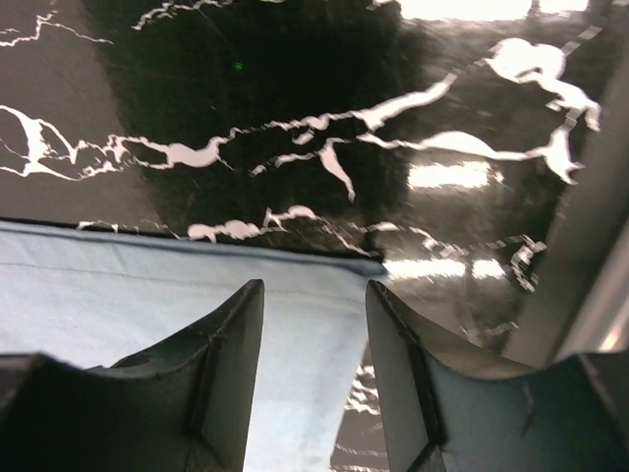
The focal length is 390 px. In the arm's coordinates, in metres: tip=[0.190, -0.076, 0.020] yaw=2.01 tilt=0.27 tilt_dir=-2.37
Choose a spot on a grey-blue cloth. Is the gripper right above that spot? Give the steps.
Grey-blue cloth: at (88, 299)
Going straight down, the gripper lands at: (317, 268)
Error right in the image ≈ -0.108 m
Error up in the image ≈ -0.025 m
Image right, in the arm's axes = (cos(yaw), sin(yaw)) = (cos(2.01), sin(2.01)) = (-0.425, 0.905)
Image up, in the arm's axes = (-sin(yaw), cos(yaw)) = (-0.905, -0.425)
Move = error right * image right + error up * image up = -0.108 * (-0.425, 0.905) + (-0.025) * (-0.905, -0.425) = (0.069, -0.087) m
New position = tip + move = (0.190, -0.076) + (0.069, -0.087) = (0.259, -0.163) m
Length of the move = sqrt(0.069^2 + (-0.087)^2) = 0.111 m
Lined up (within 0.02 m)? 0.111 >= 0.02, so no
